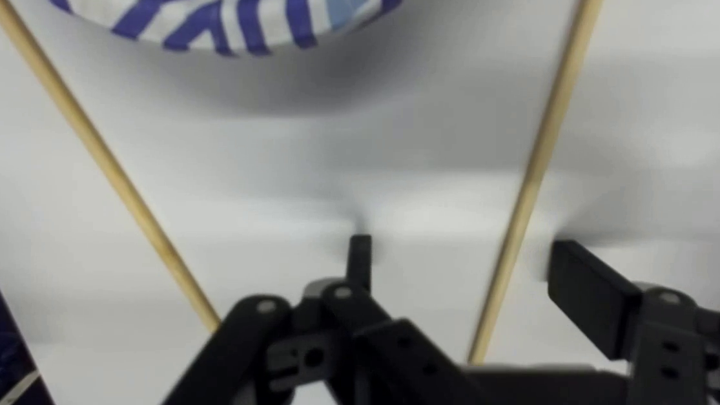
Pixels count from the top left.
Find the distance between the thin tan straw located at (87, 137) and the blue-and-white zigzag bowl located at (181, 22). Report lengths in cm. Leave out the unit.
8.3
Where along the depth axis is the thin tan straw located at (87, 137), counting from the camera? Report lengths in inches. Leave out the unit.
6.5
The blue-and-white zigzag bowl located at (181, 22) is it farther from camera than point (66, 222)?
No.
